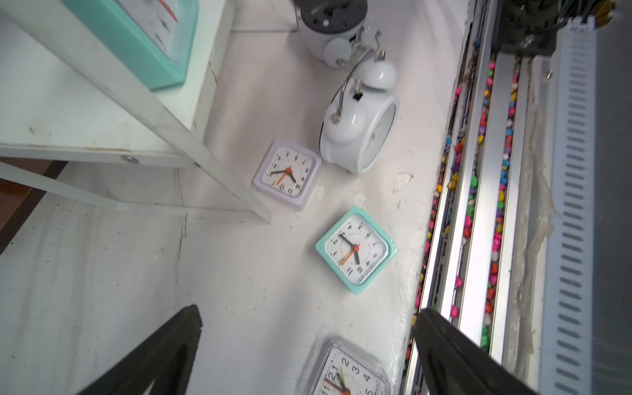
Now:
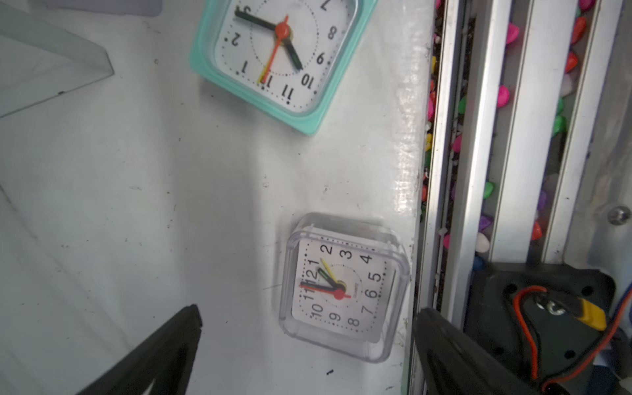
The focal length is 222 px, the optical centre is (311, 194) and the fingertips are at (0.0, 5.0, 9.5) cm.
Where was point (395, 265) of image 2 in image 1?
[383, 389]
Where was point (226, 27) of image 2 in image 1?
[333, 236]
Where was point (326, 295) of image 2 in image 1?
[337, 393]
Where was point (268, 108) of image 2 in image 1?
[339, 274]
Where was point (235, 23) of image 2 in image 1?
[337, 236]
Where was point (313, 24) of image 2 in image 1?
[368, 249]
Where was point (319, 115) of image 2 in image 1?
[362, 288]
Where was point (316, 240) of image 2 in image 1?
[342, 353]
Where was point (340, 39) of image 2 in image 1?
[378, 259]
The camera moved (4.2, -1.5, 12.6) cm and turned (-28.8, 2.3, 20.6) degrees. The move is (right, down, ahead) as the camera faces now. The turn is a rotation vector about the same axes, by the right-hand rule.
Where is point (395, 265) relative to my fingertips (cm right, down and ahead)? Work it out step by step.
Same point in image 1: (383, 389)
Lens distortion: small, but non-square pixels can throw off triangulation
Depth ≈ 12.0 cm
Right of the camera ≈ 4.6 cm
Down from the camera ≈ 3.6 cm
From the fingertips = (right, down, depth) - fingertips = (4.6, 3.6, 12.0) - (0.0, 5.0, 9.5) = (4.6, -1.4, 2.5) cm
Would the fingertips close on that exact spot? no
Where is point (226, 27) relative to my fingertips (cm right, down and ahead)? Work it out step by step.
Same point in image 1: (333, 236)
Lens distortion: small
Without the rotation = (333, 236) rotated by (28.8, -2.3, -20.6) degrees = (318, 115)
Disparity in x = 318 - 226 = 92 px
Pixels from centre = 318 - 311 = 7 px
Depth = (focal length · move right - pixels from centre · move ahead) / disparity = (222 · 4.2 - 7 · 12.6) / 92 = (932.4 - 88.2) / 92 = 844.2 / 92 = 9.2 cm
Right of the camera ≈ -3.5 cm
Down from the camera ≈ -6.5 cm
From the fingertips = (right, down, depth) - fingertips = (-3.5, -6.5, 9.2) - (0.0, 5.0, 9.5) = (-3.5, -11.5, -0.3) cm
Would the fingertips close on that exact spot? no
